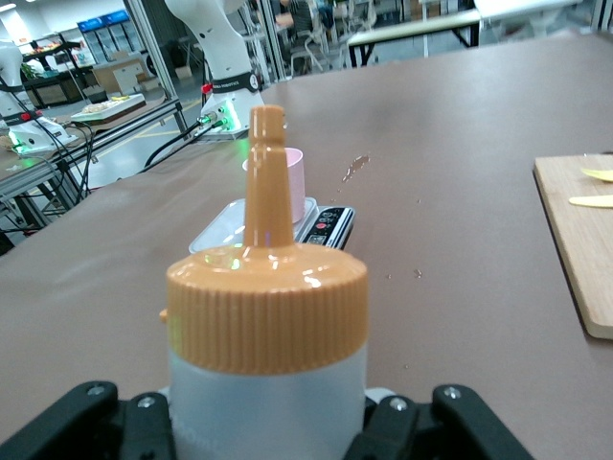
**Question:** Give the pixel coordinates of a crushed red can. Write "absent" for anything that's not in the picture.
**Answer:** absent

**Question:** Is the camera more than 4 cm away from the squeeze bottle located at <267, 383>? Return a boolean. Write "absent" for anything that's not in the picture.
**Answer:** true

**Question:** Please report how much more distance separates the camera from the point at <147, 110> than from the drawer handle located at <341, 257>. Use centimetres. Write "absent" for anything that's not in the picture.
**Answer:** absent

